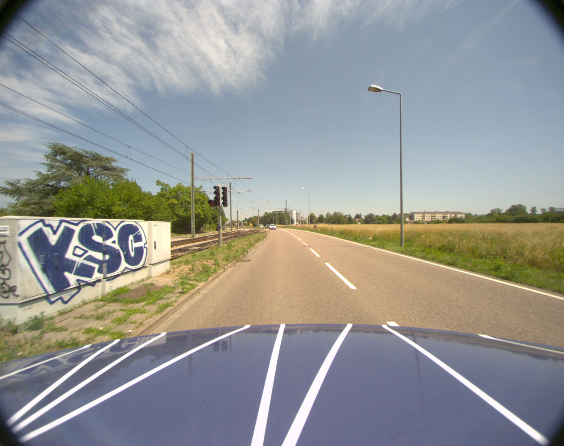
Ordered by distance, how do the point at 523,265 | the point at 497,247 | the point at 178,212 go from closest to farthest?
the point at 523,265, the point at 497,247, the point at 178,212

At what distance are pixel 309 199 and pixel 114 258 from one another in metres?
38.2

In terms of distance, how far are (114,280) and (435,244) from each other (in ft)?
39.7

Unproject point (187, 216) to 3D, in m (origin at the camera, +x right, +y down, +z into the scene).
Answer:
(-18.18, -1.61, 37.70)

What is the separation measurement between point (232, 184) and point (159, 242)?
1900 inches

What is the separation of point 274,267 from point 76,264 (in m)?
5.45

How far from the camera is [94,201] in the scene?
19.6 m

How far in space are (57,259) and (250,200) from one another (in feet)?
161

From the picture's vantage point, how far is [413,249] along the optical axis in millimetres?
10158

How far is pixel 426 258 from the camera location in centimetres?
814

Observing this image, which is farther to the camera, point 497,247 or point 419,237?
point 419,237

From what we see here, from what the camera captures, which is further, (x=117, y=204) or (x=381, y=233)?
(x=117, y=204)

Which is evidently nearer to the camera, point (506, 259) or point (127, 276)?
point (127, 276)

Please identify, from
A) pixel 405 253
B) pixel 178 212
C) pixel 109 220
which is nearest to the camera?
pixel 405 253

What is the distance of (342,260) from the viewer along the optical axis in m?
8.61

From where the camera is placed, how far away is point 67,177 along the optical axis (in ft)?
98.0

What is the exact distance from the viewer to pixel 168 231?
18.7 ft

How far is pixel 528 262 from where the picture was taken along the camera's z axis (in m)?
5.85

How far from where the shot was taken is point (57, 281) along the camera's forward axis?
2.94 meters

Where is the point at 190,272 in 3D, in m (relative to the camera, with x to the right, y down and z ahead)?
(-2.60, 1.34, 5.59)

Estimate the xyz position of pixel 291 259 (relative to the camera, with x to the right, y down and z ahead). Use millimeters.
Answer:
(404, 1574, 9002)

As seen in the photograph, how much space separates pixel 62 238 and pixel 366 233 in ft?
58.9

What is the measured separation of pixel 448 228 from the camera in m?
15.1
